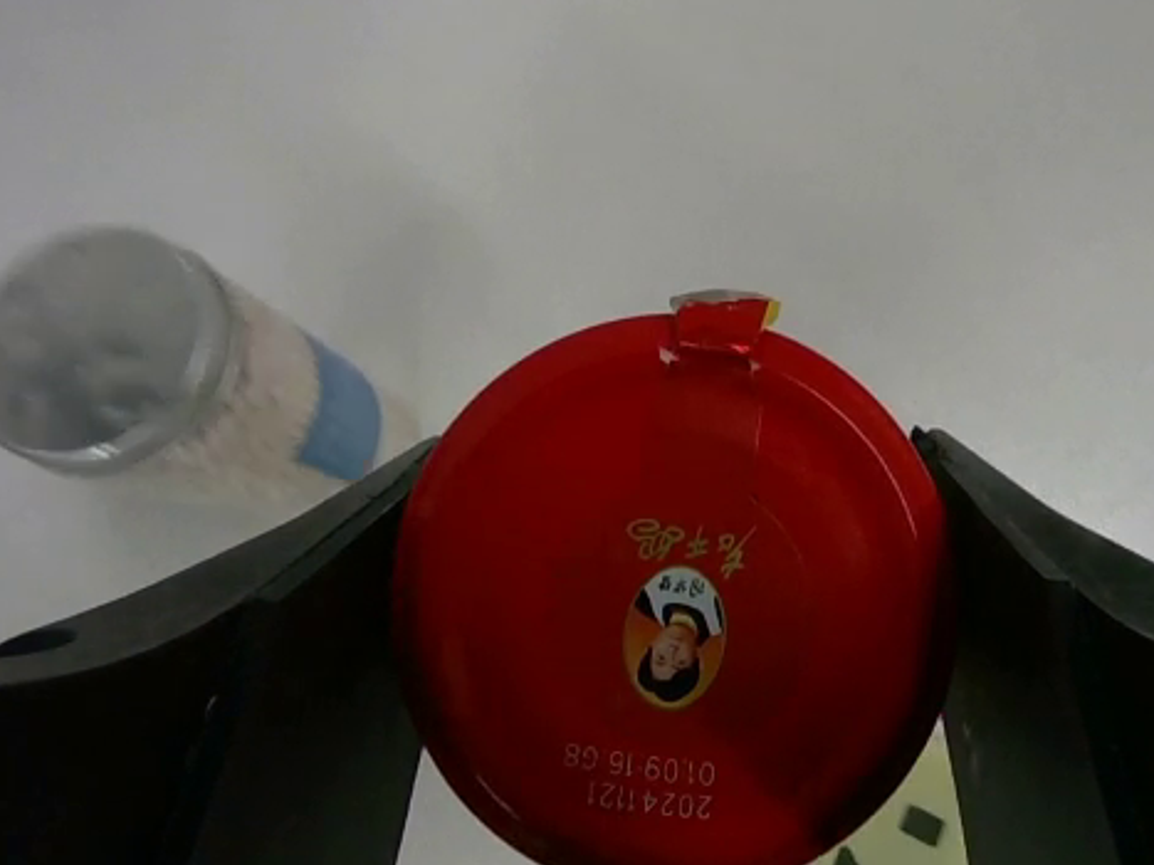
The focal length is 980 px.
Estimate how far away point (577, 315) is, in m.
0.373
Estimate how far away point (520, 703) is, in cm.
10.1
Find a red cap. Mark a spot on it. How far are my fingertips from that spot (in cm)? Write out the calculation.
Where the fingertips would meet: at (689, 455), depth: about 14.9 cm
Red cap: at (673, 569), depth: about 10.3 cm
Ahead = object depth - fingertip depth = 10.3 - 14.9 = -4.6 cm
Right of the fingertips: about 0.0 cm
Down from the fingertips: about 0.6 cm
Straight-line distance = sqrt(ahead^2 + right^2 + down^2) = sqrt((-4.6)^2 + 0.0^2 + 0.6^2) = 4.6 cm
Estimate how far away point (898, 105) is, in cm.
39.9
